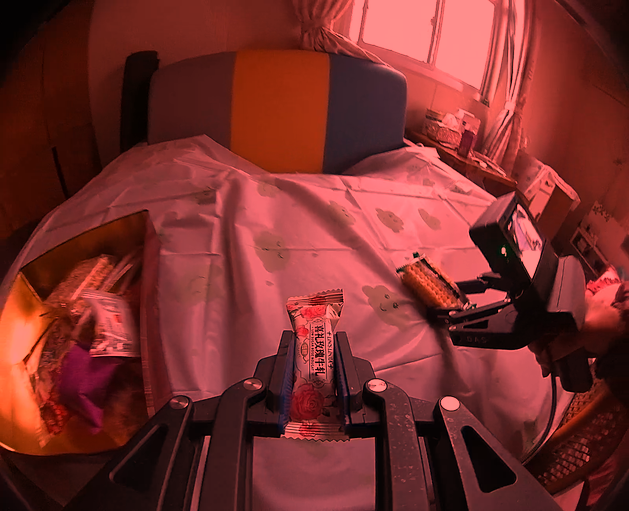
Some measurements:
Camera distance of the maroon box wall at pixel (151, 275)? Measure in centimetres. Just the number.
19.5
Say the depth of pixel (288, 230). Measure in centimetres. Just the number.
31.9
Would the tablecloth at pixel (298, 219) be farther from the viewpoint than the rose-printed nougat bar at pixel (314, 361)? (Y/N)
Y
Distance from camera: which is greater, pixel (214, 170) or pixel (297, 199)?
pixel (214, 170)
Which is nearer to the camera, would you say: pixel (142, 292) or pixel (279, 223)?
pixel (142, 292)
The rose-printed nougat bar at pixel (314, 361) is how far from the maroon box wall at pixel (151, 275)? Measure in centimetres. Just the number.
18.5
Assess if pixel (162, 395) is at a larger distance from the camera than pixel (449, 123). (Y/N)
N
